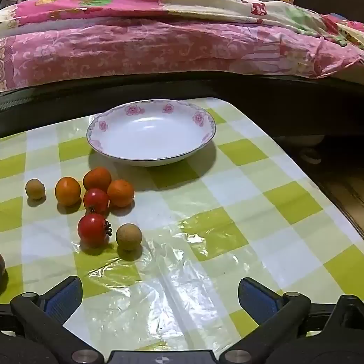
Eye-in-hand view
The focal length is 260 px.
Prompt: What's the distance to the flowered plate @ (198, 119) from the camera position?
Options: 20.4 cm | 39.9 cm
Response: 39.9 cm

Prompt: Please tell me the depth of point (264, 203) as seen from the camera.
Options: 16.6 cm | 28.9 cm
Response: 28.9 cm

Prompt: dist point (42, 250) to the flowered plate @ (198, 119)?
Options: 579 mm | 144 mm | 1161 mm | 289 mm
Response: 289 mm

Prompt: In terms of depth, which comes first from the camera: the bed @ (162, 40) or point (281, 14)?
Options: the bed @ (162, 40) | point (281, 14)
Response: the bed @ (162, 40)

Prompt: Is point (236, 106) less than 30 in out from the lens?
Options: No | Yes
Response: Yes

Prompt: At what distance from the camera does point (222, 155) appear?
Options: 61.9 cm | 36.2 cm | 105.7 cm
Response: 36.2 cm

